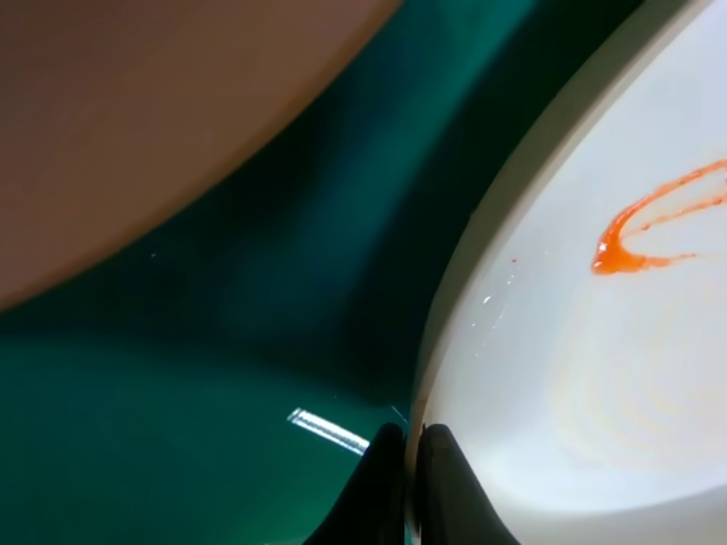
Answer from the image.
At what distance from the camera does point [249, 515] appear? -> Estimated at 11.4 cm.
Work out how far point [134, 524] is from the camera's viewpoint. -> Roughly 11.0 cm from the viewpoint.
Roughly how far is point [502, 171] from point [567, 333] in the actual scene? -> About 4.1 cm, straight-line.
